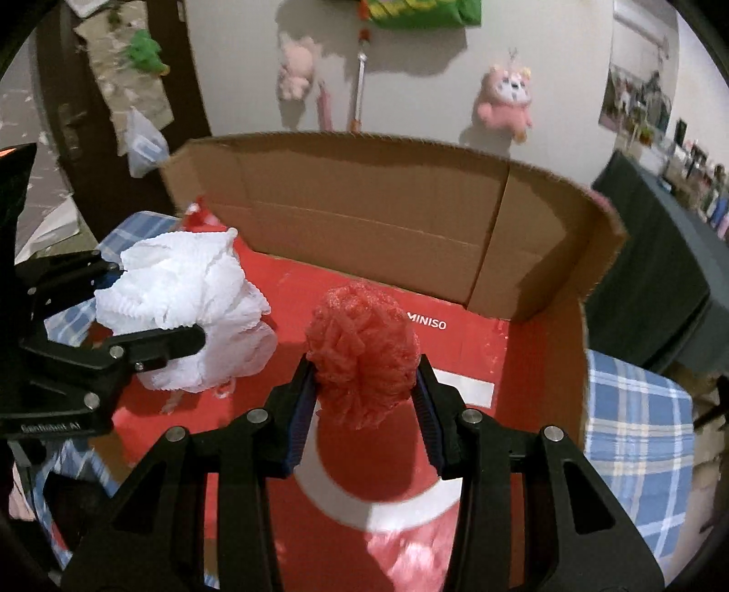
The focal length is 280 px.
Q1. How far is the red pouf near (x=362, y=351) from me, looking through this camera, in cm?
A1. 9.3

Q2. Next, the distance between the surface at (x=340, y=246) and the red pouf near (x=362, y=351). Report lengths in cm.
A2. 16.3

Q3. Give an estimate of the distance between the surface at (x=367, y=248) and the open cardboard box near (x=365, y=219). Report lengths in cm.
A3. 2.9

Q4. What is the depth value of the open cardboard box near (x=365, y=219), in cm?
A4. 21.1

